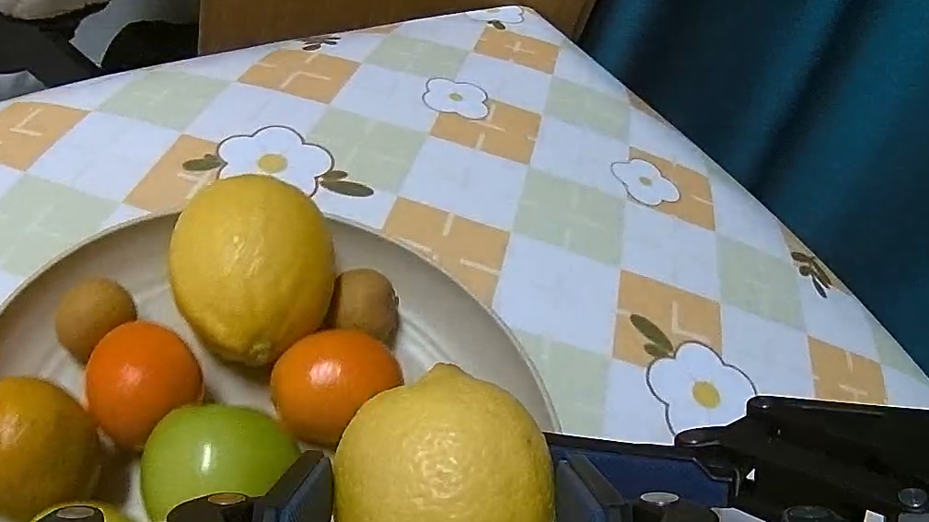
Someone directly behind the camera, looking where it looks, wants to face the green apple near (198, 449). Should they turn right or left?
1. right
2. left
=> 2
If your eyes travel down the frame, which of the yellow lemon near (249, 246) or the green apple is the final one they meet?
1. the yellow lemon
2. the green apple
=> 2
